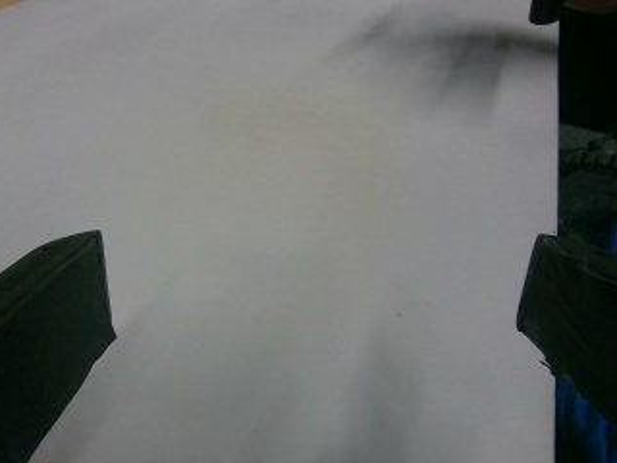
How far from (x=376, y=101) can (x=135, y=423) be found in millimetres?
259

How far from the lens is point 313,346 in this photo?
0.549 feet

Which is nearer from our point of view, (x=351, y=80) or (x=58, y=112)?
(x=58, y=112)

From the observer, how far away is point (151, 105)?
0.283 metres

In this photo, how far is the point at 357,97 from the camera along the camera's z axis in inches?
12.27

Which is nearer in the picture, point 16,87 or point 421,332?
point 421,332

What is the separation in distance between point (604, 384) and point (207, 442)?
0.376ft

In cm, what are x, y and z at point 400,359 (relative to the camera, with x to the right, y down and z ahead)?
(3.5, 5.0, 16.7)

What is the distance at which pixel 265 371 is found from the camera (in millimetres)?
158

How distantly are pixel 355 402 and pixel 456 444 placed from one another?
0.036 meters

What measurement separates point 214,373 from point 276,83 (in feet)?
0.761

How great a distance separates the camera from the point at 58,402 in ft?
0.227

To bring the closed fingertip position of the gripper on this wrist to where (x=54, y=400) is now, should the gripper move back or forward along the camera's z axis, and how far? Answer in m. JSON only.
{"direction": "back", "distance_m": 0.046}

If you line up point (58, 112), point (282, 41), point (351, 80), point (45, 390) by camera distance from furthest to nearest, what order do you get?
point (282, 41)
point (351, 80)
point (58, 112)
point (45, 390)

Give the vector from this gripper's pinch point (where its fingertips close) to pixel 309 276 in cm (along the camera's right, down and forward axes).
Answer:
(0.0, 1.3, 7.8)

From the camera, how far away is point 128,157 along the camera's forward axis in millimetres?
241

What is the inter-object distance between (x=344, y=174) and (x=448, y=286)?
0.291ft

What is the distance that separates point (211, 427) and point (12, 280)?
9.8 centimetres

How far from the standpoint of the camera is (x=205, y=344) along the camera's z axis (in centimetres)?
16.3

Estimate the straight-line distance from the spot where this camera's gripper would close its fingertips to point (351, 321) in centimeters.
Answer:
7.2

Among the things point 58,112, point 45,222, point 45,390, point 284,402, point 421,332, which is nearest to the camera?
point 45,390

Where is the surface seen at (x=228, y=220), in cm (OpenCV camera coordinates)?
(-4.1, -0.5, 21.1)

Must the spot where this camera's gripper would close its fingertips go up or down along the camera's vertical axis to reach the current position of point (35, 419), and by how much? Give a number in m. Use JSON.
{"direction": "down", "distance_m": 0.023}

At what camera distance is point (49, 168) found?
228mm

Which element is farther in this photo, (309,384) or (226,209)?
(226,209)

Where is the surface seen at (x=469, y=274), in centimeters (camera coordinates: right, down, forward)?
(7.4, 2.0, 20.1)

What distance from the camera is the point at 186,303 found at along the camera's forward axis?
0.574ft
